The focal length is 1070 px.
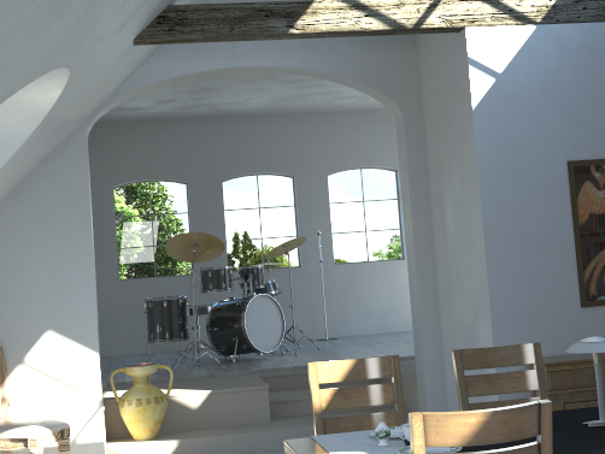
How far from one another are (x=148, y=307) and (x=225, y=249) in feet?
8.28

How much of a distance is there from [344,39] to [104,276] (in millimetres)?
5885

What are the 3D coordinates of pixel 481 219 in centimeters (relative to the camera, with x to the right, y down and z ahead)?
(126, -5, 756)

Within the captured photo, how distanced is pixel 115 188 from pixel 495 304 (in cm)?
720

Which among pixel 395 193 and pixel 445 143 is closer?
pixel 445 143

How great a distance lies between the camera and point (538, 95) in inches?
301

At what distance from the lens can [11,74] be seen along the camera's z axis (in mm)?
5201

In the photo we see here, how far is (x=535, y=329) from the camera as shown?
757 centimetres

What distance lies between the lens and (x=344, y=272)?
45.7 feet

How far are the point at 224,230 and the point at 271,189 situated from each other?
830mm

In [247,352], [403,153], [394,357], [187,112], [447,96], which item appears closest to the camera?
[394,357]

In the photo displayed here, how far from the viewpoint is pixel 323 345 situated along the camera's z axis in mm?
12727

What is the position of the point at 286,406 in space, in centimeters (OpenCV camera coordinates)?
(-14, 158, 953)

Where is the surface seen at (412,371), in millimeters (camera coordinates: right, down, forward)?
(970, 1269, 9483)

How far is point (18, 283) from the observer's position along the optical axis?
8259 mm

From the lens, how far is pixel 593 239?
7663mm

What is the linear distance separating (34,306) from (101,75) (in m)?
2.02

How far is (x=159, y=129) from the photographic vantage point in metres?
13.6

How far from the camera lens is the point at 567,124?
7.68m

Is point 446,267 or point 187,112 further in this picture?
point 187,112

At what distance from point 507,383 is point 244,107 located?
8142 mm

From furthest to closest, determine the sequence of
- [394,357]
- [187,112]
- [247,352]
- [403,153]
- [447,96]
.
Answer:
[187,112]
[247,352]
[403,153]
[447,96]
[394,357]
